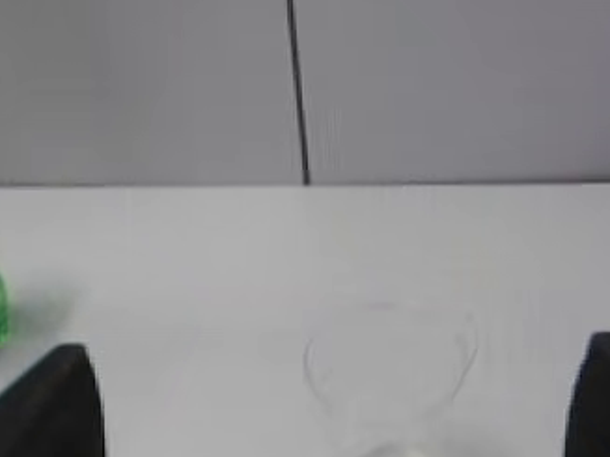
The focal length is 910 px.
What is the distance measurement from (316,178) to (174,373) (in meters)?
0.196

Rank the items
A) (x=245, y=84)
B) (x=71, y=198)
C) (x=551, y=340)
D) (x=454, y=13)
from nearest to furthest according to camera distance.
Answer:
(x=551, y=340) → (x=454, y=13) → (x=245, y=84) → (x=71, y=198)

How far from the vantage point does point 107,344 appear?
1.839ft

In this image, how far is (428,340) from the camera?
531 mm

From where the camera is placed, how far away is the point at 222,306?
57.4 cm

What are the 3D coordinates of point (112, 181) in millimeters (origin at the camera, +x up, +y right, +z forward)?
(35, -143, 691)

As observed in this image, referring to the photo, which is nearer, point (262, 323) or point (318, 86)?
point (262, 323)

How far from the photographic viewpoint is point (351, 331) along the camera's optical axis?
21.37 inches

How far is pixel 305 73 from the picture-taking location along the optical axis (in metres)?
0.611

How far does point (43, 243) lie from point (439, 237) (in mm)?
273

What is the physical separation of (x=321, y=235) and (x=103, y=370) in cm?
16.8

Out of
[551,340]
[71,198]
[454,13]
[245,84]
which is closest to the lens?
[551,340]

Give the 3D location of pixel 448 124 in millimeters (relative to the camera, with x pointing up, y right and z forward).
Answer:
(72, 98, 622)

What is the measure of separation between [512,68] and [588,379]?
0.501 meters

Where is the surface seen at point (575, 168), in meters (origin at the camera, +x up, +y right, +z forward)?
(0.042, 0.189, 0.633)

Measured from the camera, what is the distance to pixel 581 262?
1.871 ft

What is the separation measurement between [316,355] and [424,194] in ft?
0.564

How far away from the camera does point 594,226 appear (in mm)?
595

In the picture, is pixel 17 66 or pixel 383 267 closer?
pixel 383 267

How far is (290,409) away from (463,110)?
23.9 centimetres

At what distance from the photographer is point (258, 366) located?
0.532m

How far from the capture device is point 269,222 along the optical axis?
2.087ft

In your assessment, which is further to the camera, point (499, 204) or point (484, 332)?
point (499, 204)
